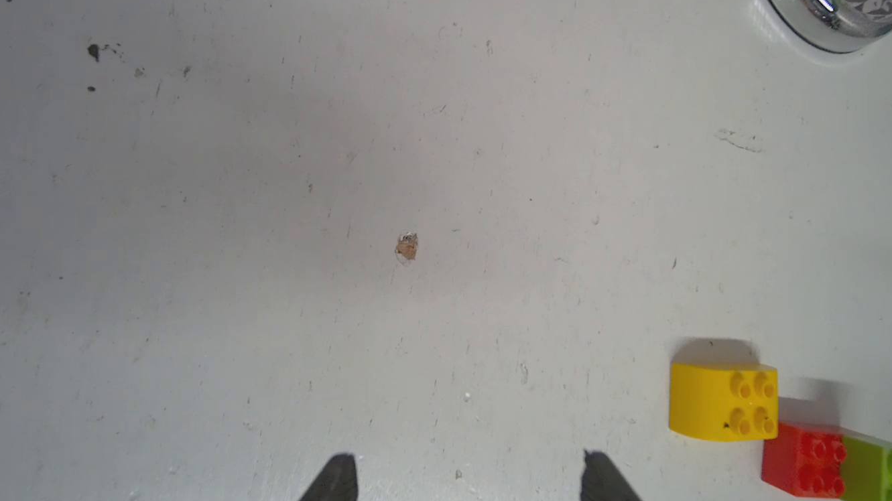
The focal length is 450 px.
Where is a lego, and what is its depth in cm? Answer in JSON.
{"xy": [722, 396], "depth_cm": 22.2}
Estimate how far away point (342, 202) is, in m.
0.188
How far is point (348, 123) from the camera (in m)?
0.192
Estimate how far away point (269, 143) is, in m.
0.181
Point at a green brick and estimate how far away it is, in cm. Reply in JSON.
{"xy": [883, 471], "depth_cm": 23.0}
